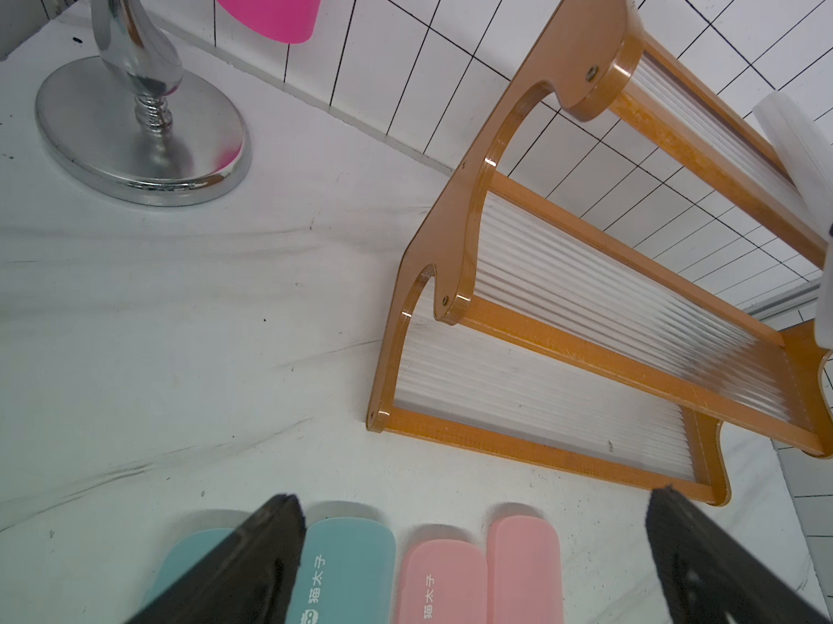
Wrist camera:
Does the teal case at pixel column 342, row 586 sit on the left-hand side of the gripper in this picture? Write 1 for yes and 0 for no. 1
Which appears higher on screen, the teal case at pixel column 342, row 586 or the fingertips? the fingertips
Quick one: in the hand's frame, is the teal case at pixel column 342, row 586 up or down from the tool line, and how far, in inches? down by 7.9
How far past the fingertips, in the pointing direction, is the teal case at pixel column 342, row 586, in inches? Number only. 3.3
